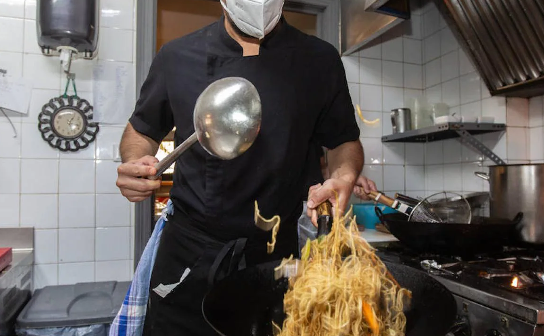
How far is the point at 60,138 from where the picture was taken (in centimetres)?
261

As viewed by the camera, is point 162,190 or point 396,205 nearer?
point 396,205

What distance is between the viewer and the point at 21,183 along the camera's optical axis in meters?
2.56

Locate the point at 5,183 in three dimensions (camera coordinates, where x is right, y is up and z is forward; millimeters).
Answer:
(-1463, -82, 2538)

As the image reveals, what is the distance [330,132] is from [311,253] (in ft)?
1.80

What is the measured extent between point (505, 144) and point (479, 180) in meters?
0.32

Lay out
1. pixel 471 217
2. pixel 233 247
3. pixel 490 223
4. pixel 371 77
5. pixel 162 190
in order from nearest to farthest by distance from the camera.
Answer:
pixel 233 247
pixel 490 223
pixel 471 217
pixel 371 77
pixel 162 190

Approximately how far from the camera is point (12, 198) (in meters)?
2.55

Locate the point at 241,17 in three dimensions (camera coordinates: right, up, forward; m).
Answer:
(-0.10, 0.52, 1.57)

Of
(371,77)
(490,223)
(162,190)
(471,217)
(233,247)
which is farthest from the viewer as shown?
(162,190)

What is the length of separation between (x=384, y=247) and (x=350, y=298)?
43.9 inches

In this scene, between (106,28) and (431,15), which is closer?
(106,28)

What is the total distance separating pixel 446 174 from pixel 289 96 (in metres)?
1.92

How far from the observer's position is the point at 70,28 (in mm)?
2336

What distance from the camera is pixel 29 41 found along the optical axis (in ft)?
8.48

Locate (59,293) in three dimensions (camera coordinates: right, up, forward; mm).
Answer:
(-1110, -652, 2434)

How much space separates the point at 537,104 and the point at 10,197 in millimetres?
2973

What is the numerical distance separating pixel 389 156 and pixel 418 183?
0.30m

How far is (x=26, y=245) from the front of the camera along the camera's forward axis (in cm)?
254

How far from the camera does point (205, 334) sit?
153 cm

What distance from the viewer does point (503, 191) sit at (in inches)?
88.3

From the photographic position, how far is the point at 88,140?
2.65 metres

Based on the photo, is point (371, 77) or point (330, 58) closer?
point (330, 58)
